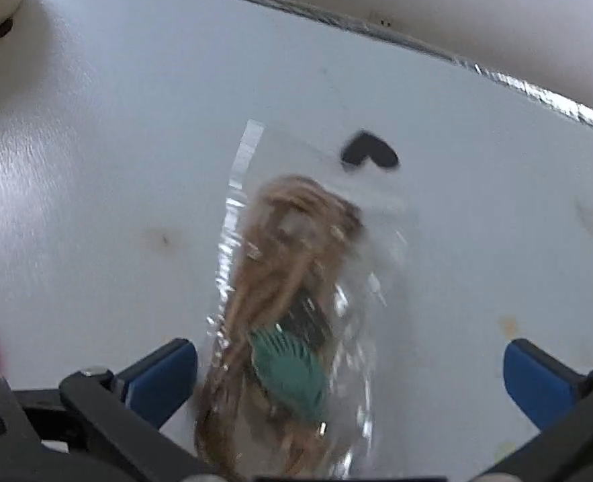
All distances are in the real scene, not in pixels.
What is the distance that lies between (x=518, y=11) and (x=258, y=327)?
1.084 metres

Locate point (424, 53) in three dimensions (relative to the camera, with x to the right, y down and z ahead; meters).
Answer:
(0.082, -0.122, 0.302)

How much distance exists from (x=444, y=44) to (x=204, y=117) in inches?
39.62

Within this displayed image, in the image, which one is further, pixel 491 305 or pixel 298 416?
pixel 491 305

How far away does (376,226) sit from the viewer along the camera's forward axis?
0.701ft

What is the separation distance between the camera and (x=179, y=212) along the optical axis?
20.4 centimetres

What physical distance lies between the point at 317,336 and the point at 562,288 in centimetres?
13.2

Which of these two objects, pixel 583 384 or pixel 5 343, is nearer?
pixel 583 384

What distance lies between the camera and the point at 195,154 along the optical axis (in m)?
0.223

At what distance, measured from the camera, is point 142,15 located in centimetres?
28.5

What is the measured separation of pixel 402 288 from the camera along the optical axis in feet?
0.647

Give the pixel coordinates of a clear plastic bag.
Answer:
(300,292)

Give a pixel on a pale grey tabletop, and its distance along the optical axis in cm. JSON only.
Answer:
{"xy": [88, 130], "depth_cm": 22.4}

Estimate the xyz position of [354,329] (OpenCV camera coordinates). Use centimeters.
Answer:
(2.1, 3.3, 18.4)

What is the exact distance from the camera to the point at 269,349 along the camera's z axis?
0.138 metres

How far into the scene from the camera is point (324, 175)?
0.743 ft

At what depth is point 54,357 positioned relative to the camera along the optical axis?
160 mm

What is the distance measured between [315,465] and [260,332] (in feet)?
0.135
